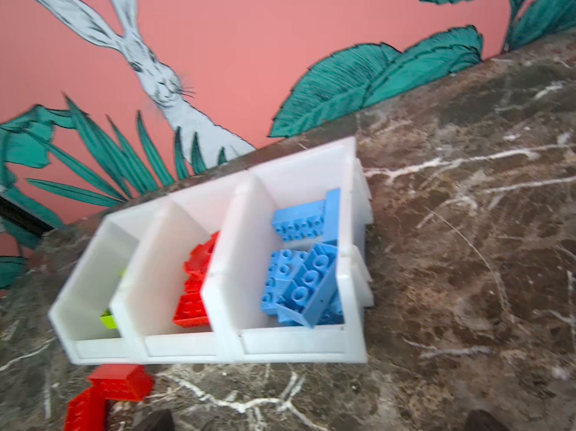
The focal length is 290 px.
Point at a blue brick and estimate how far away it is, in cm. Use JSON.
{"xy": [303, 301], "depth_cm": 22.6}
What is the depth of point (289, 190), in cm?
31.8
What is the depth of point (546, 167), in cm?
26.2
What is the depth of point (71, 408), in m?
0.324
